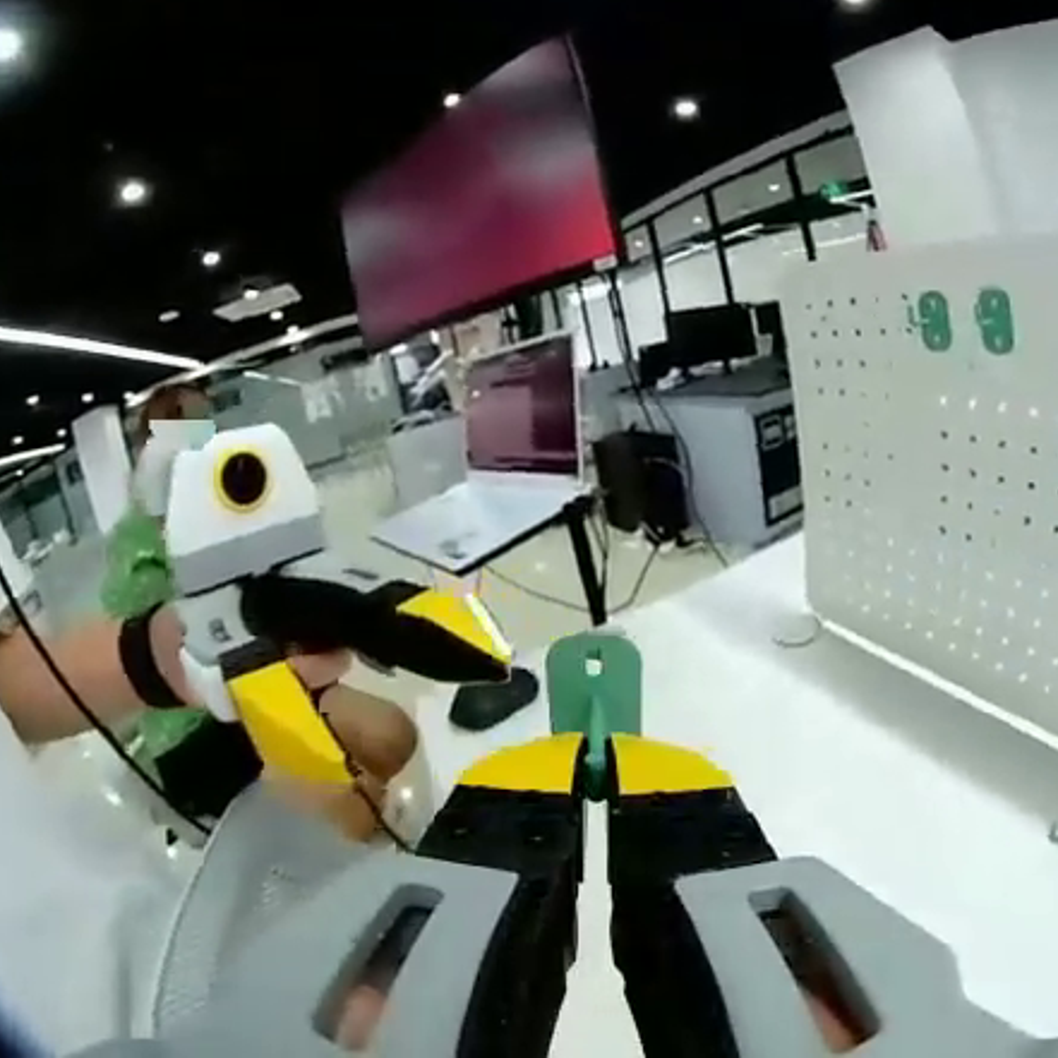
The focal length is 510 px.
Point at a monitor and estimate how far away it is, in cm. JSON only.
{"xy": [517, 406], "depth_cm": 85.0}
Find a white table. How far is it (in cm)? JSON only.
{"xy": [900, 867], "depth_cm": 22.2}
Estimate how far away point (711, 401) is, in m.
2.357
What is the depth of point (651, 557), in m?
2.589
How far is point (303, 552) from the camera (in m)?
0.204
